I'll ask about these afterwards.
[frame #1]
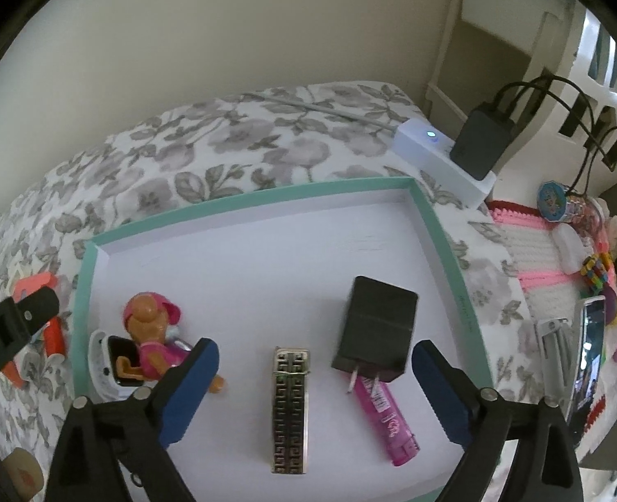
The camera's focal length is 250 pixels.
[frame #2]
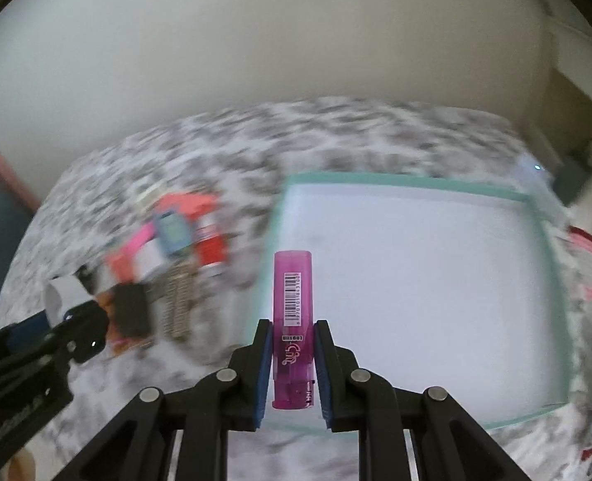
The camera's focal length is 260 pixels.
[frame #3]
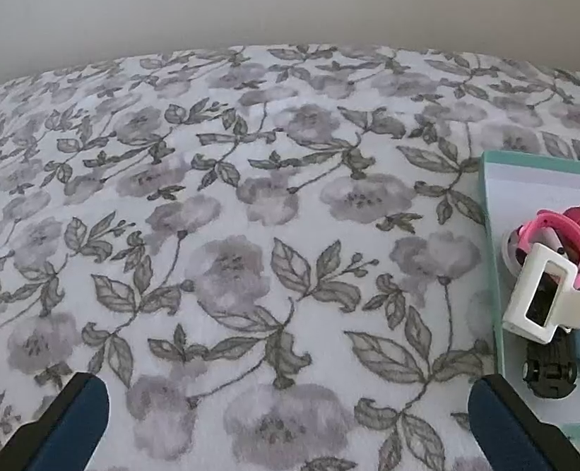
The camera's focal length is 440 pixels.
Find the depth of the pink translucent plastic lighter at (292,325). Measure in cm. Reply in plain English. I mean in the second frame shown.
I'd estimate 11.2 cm.
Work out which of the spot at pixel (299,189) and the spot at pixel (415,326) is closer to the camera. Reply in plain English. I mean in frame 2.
That's the spot at pixel (415,326).
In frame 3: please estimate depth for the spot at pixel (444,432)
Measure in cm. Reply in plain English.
Roughly 22.9 cm from the viewpoint.
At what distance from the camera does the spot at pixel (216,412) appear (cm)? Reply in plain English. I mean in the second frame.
5.6 cm, roughly.
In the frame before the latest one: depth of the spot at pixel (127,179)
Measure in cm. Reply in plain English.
Roughly 38.9 cm.
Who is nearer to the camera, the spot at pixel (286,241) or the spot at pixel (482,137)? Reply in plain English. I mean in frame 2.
Going with the spot at pixel (286,241).
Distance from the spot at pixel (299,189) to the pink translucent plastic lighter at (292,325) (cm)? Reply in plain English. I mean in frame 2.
Around 18.6 cm, point to point.
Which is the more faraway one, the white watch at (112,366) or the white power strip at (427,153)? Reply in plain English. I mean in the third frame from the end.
The white power strip is more distant.
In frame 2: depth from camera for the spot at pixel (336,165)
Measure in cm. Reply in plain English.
It's 30.0 cm away.
